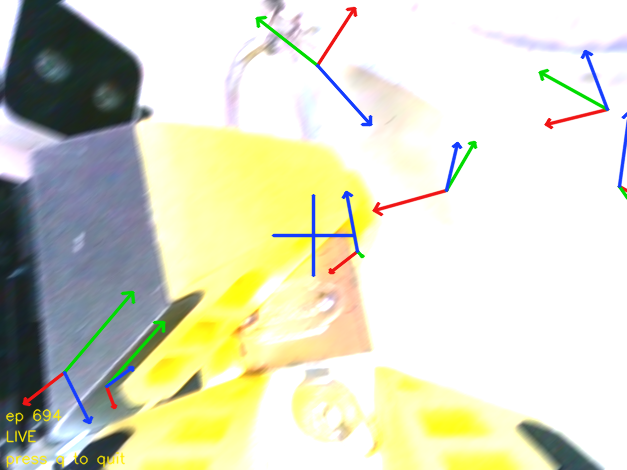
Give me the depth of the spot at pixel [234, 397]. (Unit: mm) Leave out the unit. 75
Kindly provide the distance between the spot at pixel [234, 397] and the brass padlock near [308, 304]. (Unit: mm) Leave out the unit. 23
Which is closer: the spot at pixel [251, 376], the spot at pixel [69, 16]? spot at pixel [251, 376]
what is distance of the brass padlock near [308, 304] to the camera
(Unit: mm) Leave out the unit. 76
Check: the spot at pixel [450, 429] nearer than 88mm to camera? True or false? True
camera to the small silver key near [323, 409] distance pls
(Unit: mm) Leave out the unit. 83
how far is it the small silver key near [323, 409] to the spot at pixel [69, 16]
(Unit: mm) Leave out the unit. 133
